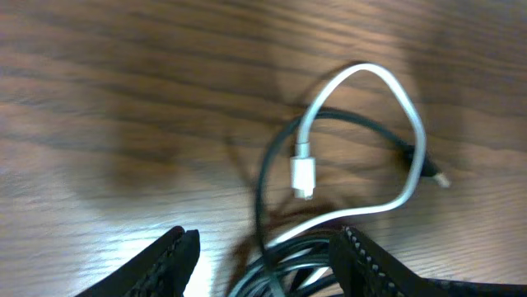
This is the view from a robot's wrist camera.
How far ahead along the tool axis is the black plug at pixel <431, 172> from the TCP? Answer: 8.2 centimetres more.
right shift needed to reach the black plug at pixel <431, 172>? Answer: yes
